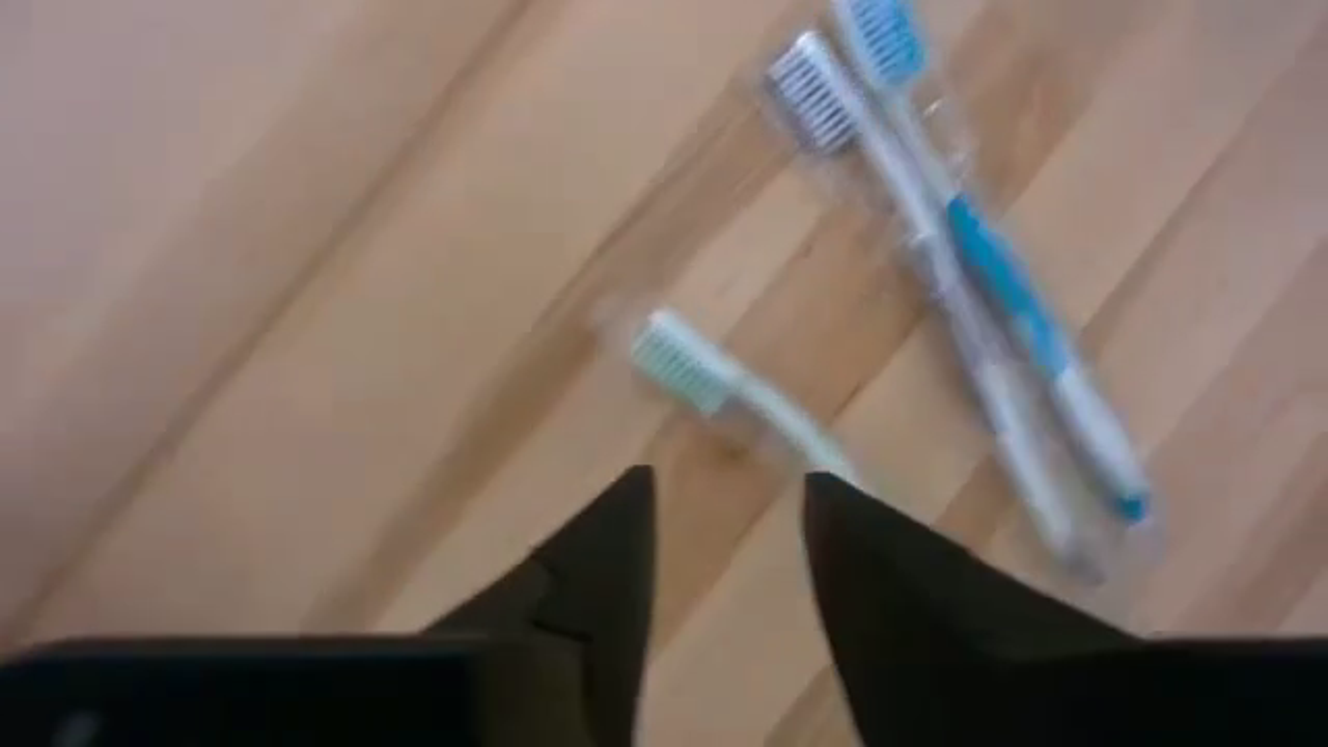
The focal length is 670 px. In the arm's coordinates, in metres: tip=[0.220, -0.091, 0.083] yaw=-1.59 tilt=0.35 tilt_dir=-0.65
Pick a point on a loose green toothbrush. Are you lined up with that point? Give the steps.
Loose green toothbrush: at (696, 378)
Going straight down, the gripper lands at: (632, 417)
Error right in the picture ~ 0.020 m
Error up in the picture ~ 0.011 m
Picture right, in the arm's axes = (cos(yaw), sin(yaw)) = (cos(-1.59), sin(-1.59)) = (-0.019, -1.000)
Picture up, in the arm's axes = (-sin(yaw), cos(yaw)) = (1.000, -0.019)
Move = error right * picture right + error up * picture up = 0.020 * (-0.019, -1.000) + 0.011 * (1.000, -0.019) = (0.011, -0.020) m
Goal = tip + move = (0.220, -0.091) + (0.011, -0.020) = (0.231, -0.111) m
Distance to move = sqrt(0.011**2 + (-0.020)**2) = 0.023 m
Lined up (within 0.02 m)? 0.023 >= 0.02, so no
